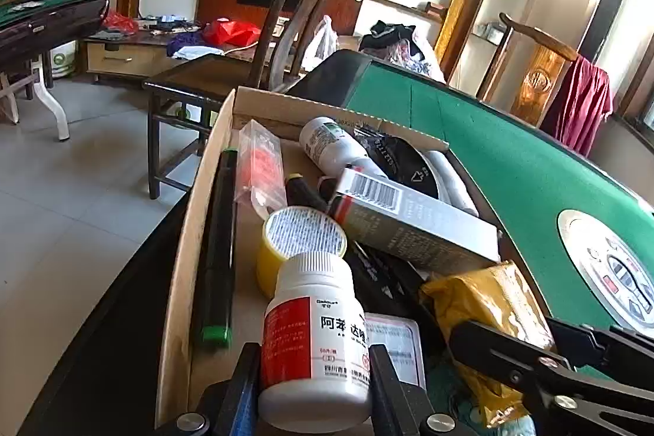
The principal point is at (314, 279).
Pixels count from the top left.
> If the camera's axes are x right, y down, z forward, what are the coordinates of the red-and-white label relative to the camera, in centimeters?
0.1, 1.9, 9.9
